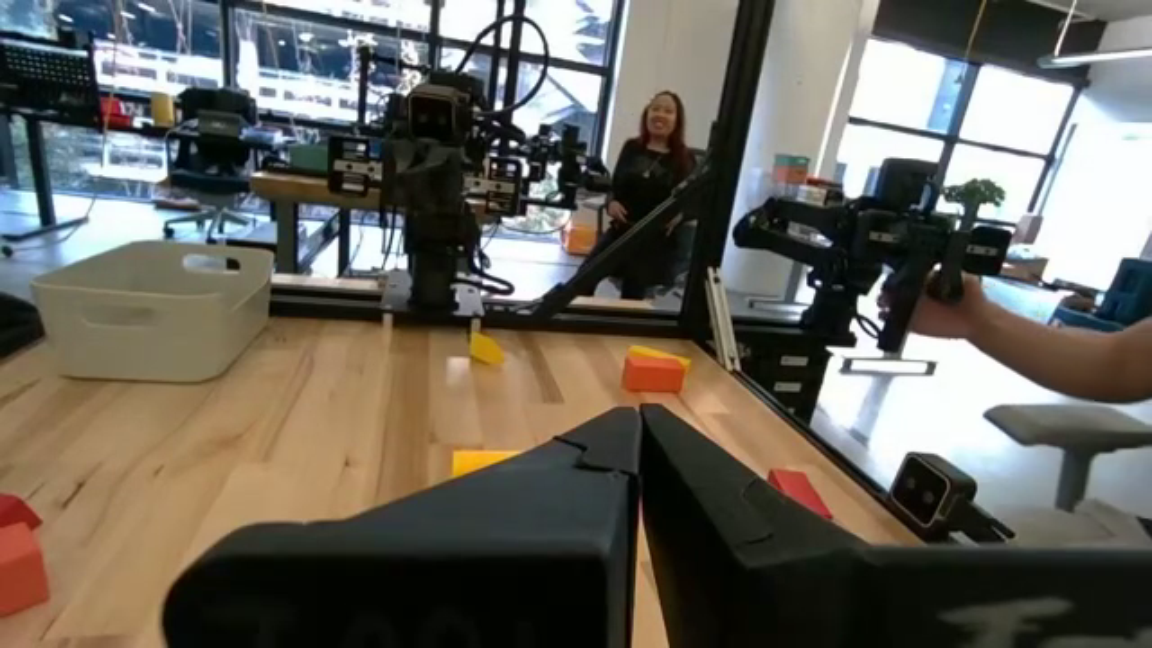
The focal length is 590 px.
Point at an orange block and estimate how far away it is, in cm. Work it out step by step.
Position in the image: (654, 375)
Opposite edges: (623, 373), (684, 373)
Size in pixels = 684 - 623 = 61 px
Real size ≈ 6.9 cm
Depth = focal length × real size / size in pixels = 590 × 6.9 / 61 = 66.7 cm
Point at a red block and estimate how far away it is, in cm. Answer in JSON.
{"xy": [9, 506], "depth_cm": 31.0}
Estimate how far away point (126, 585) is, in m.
0.297
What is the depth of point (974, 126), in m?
4.765
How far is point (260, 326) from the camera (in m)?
0.628
